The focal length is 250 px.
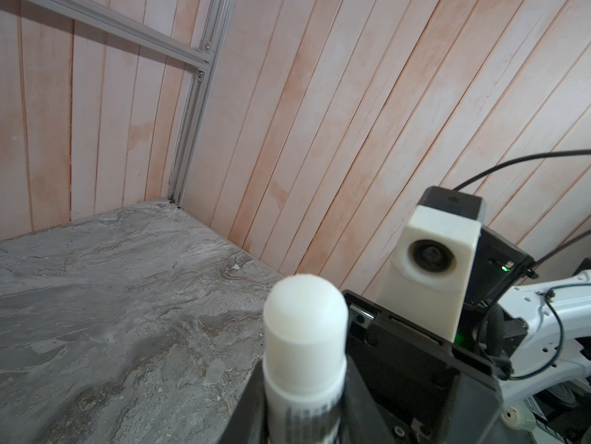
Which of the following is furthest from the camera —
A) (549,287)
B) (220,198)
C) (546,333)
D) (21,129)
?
(220,198)

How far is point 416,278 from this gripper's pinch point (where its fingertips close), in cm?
8.3

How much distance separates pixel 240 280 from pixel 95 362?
30.4 centimetres

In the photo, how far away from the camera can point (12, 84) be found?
390 mm

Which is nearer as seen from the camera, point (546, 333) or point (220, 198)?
point (546, 333)

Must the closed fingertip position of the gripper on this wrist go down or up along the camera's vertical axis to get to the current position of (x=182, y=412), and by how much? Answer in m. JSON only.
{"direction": "down", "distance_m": 0.202}

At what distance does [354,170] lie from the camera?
2.126 ft

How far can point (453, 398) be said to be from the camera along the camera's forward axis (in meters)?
0.11

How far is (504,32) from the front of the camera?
1.610ft

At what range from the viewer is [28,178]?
0.46 m

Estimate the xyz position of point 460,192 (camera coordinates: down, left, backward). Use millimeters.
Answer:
(-14, -88, -130)

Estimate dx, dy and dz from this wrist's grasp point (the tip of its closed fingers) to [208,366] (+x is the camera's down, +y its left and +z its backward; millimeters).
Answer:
(176, 149, -328)

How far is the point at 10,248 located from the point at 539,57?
1031 millimetres

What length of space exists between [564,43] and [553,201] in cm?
28.8

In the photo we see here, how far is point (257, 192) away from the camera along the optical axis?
745 mm

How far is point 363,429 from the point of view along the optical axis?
0.200ft

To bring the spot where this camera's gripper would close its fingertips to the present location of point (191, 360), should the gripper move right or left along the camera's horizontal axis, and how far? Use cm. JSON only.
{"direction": "left", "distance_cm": 17.6}

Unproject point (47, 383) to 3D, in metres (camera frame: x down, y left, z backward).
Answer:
(0.192, 0.317, -0.320)

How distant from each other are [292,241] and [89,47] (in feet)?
1.88

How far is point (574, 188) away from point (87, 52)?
3.215ft

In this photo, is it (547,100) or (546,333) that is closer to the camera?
(546,333)

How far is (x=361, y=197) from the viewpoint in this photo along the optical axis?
2.166 feet

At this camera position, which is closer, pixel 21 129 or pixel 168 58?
pixel 21 129

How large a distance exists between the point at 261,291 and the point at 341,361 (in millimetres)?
570

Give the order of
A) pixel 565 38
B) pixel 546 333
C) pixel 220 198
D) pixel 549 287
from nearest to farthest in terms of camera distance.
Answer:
pixel 546 333
pixel 549 287
pixel 565 38
pixel 220 198

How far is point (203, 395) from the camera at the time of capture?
0.38 m

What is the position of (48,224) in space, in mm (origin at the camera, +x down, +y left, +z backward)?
(5, 500, -517)
